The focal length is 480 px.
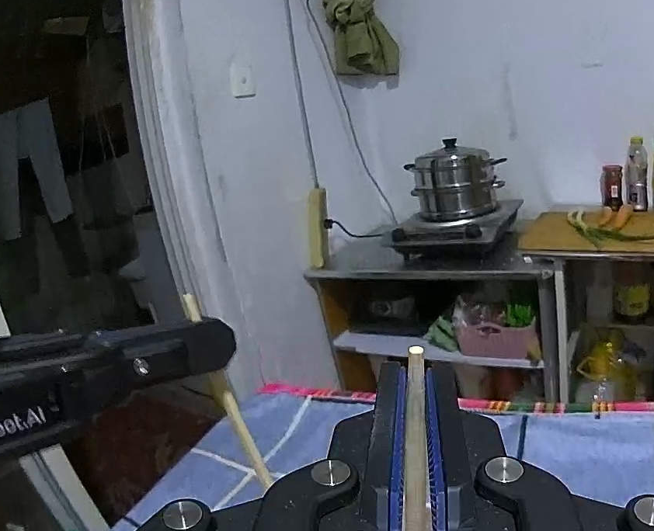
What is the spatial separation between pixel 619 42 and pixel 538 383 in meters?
1.085

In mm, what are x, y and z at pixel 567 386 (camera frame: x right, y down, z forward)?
(646, 338, 1159)

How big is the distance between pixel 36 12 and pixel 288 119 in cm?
226.8

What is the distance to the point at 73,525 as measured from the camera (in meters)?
0.950

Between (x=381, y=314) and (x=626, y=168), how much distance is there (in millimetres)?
911

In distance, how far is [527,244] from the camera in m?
1.099

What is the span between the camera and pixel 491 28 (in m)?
1.366

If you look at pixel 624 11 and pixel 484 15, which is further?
pixel 484 15

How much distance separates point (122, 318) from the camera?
3.458 meters

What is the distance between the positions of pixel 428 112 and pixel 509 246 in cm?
63.3

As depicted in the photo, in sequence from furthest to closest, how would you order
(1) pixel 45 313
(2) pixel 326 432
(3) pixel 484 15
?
(1) pixel 45 313 > (3) pixel 484 15 > (2) pixel 326 432

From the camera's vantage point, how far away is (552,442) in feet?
1.540

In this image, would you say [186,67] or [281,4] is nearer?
[186,67]

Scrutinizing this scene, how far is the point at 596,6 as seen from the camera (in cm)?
113.4

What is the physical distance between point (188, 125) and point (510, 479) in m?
1.250

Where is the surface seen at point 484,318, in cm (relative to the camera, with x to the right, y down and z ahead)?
(41.8, 14.5, 122.6)

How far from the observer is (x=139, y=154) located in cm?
282.8

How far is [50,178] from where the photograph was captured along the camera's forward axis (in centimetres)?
239.2

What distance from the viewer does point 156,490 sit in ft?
1.848

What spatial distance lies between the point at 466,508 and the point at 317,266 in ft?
4.640

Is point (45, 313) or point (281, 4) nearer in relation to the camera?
point (281, 4)

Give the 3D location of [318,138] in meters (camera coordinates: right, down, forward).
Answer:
(-0.036, -0.408, 1.510)

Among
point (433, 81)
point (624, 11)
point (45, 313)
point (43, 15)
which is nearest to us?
point (624, 11)
